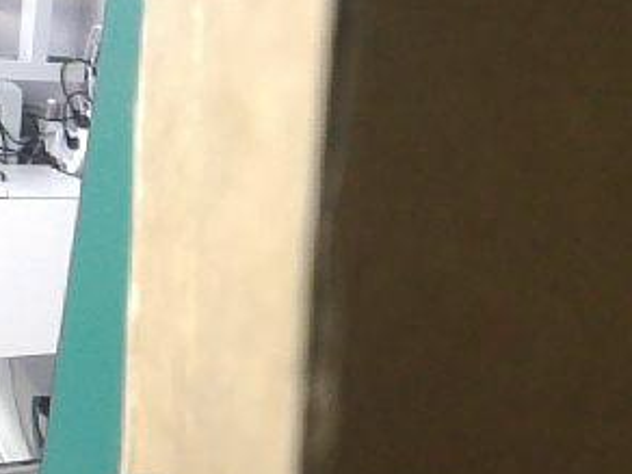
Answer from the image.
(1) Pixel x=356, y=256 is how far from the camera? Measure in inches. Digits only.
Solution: 3.1
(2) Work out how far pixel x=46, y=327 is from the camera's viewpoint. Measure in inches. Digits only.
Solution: 116.5
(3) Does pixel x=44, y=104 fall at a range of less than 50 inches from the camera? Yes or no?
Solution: no
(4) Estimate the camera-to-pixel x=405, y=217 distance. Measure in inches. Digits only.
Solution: 3.2
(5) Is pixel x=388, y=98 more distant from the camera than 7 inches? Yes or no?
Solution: no
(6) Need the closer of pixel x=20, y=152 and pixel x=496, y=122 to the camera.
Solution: pixel x=496, y=122
